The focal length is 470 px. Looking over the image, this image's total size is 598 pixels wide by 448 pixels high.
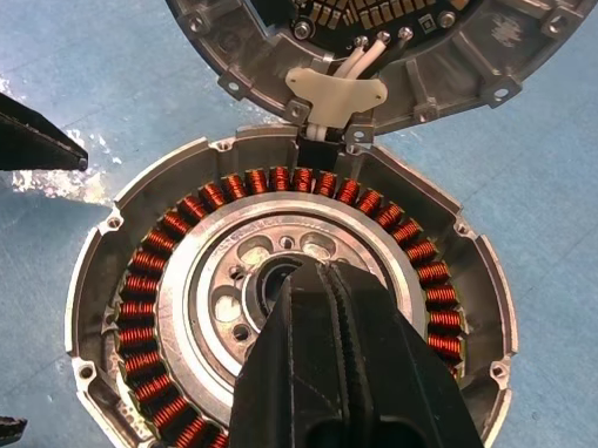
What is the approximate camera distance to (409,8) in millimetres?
104

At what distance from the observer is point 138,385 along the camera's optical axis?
10.2 centimetres

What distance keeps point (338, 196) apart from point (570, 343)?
83 millimetres

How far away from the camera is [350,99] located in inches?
4.60

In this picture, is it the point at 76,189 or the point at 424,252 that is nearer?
the point at 424,252

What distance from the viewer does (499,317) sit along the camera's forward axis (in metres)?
0.107

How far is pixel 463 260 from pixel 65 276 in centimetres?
11.3

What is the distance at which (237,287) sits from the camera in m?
0.115

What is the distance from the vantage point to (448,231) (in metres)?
0.122

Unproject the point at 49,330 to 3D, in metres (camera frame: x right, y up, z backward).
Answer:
(-0.071, -0.030, -0.127)

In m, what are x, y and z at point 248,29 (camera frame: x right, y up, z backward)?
(-0.012, 0.046, -0.110)

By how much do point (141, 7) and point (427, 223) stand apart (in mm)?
157

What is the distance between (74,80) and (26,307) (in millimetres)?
92

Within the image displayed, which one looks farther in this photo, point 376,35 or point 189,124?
point 189,124

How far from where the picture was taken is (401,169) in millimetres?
125

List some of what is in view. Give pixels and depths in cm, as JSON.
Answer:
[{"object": "lid", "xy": [194, 13], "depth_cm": 10.6}, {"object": "motor housing", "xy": [135, 294], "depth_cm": 11.2}]

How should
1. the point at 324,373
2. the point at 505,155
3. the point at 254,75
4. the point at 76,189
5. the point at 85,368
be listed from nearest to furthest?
the point at 324,373, the point at 85,368, the point at 254,75, the point at 76,189, the point at 505,155

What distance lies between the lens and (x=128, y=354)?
106 mm
